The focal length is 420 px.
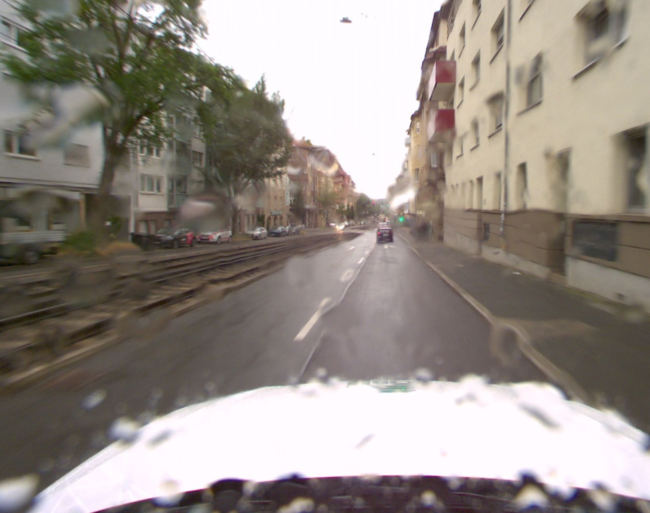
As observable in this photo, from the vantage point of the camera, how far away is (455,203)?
79.9 ft

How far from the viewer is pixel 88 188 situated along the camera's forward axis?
27.7 m

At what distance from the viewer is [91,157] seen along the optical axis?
27.3 metres

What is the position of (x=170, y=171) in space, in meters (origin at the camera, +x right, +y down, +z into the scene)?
(-12.85, -7.24, 36.72)

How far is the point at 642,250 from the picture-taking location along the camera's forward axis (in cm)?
588

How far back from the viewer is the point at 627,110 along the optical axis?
623 centimetres

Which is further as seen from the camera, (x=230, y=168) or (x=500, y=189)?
(x=230, y=168)

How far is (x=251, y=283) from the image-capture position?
11.5 meters

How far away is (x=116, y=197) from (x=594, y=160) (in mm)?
31885

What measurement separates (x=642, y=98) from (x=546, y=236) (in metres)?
4.51

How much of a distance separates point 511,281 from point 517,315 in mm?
3973

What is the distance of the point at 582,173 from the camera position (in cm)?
790

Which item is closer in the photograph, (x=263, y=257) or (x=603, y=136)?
(x=603, y=136)

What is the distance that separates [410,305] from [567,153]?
508 centimetres

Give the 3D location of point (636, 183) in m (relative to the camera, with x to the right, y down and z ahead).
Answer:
(5.51, -1.25, 6.64)

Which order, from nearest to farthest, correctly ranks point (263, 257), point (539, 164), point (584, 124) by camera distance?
1. point (584, 124)
2. point (539, 164)
3. point (263, 257)

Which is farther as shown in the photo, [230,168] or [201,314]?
[230,168]

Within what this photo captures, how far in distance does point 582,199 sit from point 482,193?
10.2 metres

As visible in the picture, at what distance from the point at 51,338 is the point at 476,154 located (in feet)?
54.9

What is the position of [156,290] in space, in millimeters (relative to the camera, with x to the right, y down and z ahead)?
(-4075, 803, 11037)

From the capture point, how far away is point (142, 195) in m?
33.4

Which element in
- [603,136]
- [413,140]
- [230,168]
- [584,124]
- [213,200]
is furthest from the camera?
[413,140]

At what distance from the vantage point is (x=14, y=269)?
52.8ft
